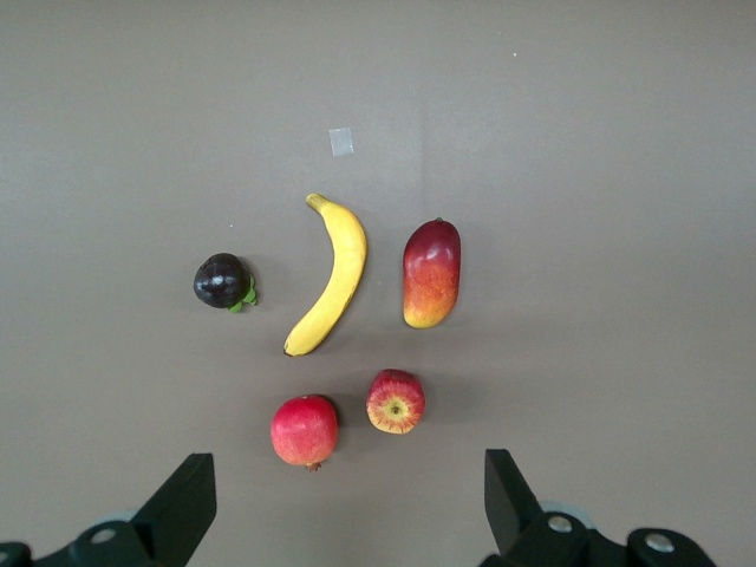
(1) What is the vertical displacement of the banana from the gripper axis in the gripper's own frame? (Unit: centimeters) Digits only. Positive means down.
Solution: -4.2
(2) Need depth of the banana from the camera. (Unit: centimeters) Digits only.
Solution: 51.4
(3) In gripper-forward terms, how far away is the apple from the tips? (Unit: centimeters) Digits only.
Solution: 33.2
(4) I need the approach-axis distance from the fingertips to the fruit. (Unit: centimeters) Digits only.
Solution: 33.2
